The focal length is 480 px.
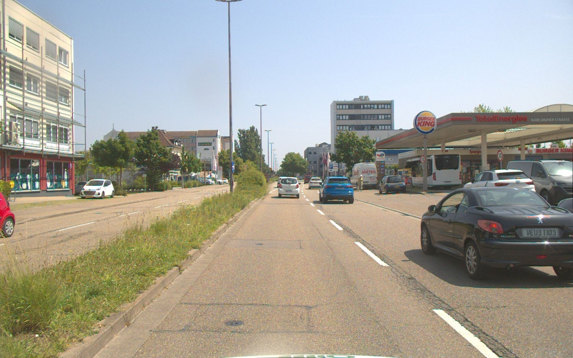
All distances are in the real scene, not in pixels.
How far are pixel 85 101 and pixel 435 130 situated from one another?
106 ft

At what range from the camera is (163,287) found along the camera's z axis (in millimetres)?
6336

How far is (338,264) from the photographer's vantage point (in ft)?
28.9

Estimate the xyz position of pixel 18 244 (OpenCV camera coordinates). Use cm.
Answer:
(-707, 170, 1252)

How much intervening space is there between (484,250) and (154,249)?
17.7 feet

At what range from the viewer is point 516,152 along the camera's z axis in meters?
65.8

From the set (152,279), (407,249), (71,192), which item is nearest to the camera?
(152,279)

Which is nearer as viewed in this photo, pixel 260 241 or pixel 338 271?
pixel 338 271

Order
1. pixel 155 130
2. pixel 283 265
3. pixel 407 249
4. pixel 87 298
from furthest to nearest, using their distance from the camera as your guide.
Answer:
pixel 155 130, pixel 407 249, pixel 283 265, pixel 87 298

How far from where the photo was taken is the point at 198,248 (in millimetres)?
9489

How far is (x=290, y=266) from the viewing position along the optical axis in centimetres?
849

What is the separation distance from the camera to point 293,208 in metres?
24.7

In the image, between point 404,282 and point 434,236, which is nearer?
point 404,282

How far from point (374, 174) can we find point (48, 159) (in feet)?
102

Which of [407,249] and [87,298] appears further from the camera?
[407,249]

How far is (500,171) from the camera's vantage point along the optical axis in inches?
832

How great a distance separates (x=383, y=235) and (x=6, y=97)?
106ft

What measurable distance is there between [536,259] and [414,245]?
4881 mm

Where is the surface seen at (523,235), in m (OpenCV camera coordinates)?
(3.13, 0.76, 6.49)

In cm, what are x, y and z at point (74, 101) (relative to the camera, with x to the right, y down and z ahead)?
(-2069, -676, 4602)

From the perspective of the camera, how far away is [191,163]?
7522cm

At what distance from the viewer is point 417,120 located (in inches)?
1525

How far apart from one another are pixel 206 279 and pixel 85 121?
140ft
